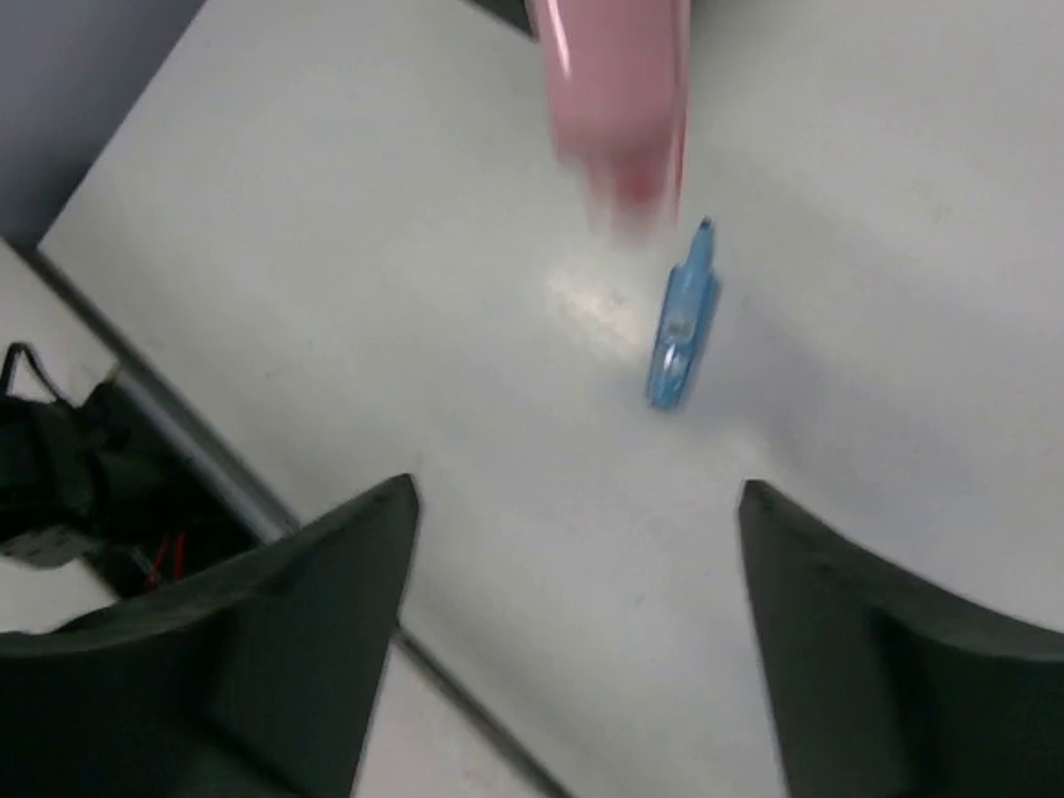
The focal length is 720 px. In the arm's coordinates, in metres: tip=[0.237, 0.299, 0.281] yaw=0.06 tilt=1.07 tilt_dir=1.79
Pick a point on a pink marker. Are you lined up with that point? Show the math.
Pink marker: pixel (613, 24)
Going straight down, the gripper lands at: (735, 518)
Offset right in the picture ~ 0.026 m (as if seen from straight overhead; perspective puts the point's pixel left of the landing spot)
Offset up in the picture ~ 0.063 m
Picture right, in the arm's axes = (cos(yaw), sin(yaw)) = (cos(0.06), sin(0.06)) = (0.998, 0.060)
Picture up, in the arm's axes = (-sin(yaw), cos(yaw)) = (-0.060, 0.998)
Move = offset right * picture right + offset up * picture up = 0.026 * (0.998, 0.060) + 0.063 * (-0.060, 0.998) = (0.022, 0.064) m
Goal = tip + move = (0.237, 0.299) + (0.022, 0.064) = (0.259, 0.363) m
Length of the move = sqrt(0.022**2 + 0.064**2) = 0.068 m
Lined up (within 0.02 m)? 0.068 >= 0.02, so no
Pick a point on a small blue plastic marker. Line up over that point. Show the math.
Small blue plastic marker: pixel (690, 294)
Going straight down, the gripper lands at: (735, 518)
Offset right in the picture ~ -0.020 m
Offset up in the picture ~ 0.125 m
Picture right, in the arm's axes = (cos(yaw), sin(yaw)) = (cos(0.06), sin(0.06)) = (0.998, 0.060)
Picture up, in the arm's axes = (-sin(yaw), cos(yaw)) = (-0.060, 0.998)
Move = offset right * picture right + offset up * picture up = -0.020 * (0.998, 0.060) + 0.125 * (-0.060, 0.998) = (-0.027, 0.124) m
Goal = tip + move = (0.237, 0.299) + (-0.027, 0.124) = (0.210, 0.423) m
Length of the move = sqrt((-0.027)**2 + 0.124**2) = 0.127 m
Lined up before moving (within 0.02 m)? 0.127 >= 0.02, so no
